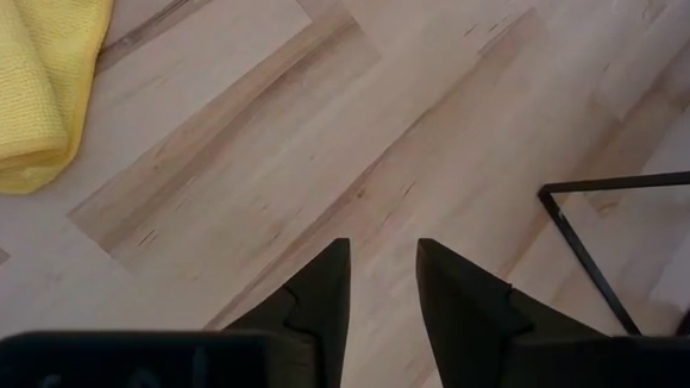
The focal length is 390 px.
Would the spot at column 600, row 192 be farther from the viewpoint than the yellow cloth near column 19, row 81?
yep
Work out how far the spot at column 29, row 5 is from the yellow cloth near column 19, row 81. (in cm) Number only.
4.3
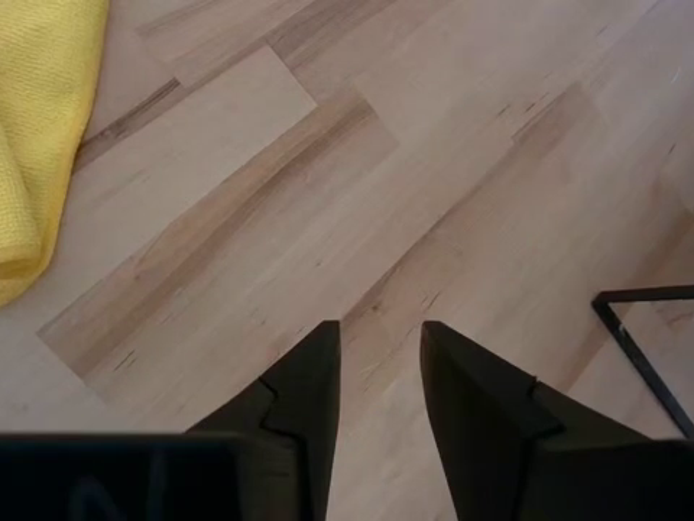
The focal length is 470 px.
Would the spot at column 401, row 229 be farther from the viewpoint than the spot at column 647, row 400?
nope
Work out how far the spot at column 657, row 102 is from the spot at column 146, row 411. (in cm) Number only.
40.0
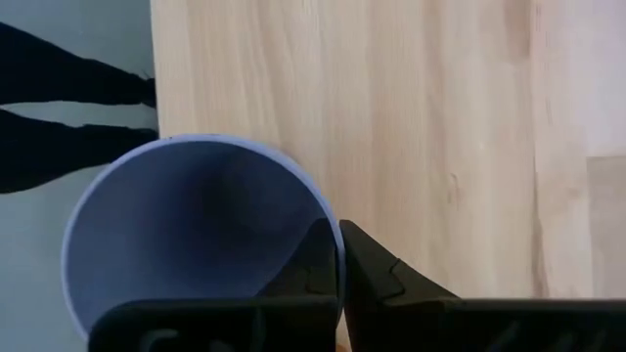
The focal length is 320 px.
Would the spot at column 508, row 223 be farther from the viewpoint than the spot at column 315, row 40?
yep
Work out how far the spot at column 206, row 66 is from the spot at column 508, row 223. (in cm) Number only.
32.5
